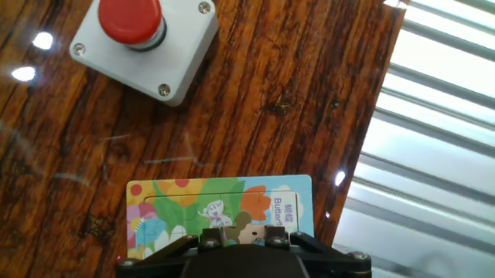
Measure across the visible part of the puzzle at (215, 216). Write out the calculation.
Real size ~ 14.8 cm
Edge pixels: (127, 220), (312, 213)
Apparent size = sqrt((312 - 127)**2 + (220 - 213)**2) = 185 px
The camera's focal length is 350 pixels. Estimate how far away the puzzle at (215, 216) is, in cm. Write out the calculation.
Distance from the camera = focal length * real size / apparent size = 350 * 14.8 / 185 = 28.0 cm
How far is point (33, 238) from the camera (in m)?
0.279
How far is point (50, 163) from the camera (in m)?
0.282
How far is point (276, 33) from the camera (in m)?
0.295
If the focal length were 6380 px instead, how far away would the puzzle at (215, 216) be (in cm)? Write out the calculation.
Distance from the camera = focal length * real size / apparent size = 6380 * 14.8 / 185 = 510.4 cm
